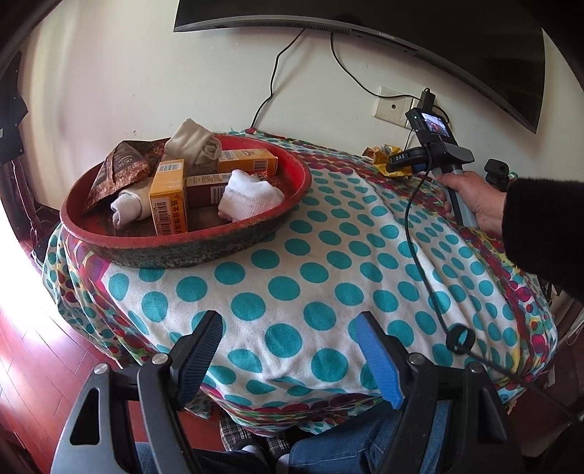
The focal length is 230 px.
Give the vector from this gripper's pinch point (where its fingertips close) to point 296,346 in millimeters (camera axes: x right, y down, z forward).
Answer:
(6, 27, 4)

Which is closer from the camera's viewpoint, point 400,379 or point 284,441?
point 400,379

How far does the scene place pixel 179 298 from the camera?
146 millimetres

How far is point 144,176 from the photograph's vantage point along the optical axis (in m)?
0.198

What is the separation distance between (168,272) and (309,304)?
0.114m

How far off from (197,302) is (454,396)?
15.8 cm

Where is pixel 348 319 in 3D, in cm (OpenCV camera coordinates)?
(4.4, 5.0, 15.6)

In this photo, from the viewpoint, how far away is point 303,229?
234 millimetres

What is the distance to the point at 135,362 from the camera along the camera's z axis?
320 mm

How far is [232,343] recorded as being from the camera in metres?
0.131

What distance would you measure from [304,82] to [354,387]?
1.882 feet

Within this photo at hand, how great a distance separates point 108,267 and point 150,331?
7.0 centimetres

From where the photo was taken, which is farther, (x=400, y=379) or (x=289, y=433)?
(x=289, y=433)

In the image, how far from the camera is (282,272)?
182 mm

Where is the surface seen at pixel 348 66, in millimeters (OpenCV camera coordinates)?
(139, -425, 376)

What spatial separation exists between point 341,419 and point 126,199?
0.490m

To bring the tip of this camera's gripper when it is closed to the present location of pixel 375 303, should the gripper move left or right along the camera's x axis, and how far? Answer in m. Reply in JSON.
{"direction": "right", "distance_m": 0.072}

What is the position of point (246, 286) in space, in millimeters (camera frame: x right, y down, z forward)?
(-31, 27, 166)

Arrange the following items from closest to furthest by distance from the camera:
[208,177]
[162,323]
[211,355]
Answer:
[211,355], [162,323], [208,177]

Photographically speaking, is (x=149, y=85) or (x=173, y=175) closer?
(x=173, y=175)

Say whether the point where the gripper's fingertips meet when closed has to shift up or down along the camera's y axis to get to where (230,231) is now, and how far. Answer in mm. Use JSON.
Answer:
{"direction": "up", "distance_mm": 48}

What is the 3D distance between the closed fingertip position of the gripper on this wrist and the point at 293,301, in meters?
0.032

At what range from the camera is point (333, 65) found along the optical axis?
0.382 metres

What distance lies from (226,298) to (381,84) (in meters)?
0.550

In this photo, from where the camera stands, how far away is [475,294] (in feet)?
0.640

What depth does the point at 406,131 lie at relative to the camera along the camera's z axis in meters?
0.444

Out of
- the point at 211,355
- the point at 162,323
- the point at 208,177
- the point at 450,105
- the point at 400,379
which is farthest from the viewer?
the point at 450,105
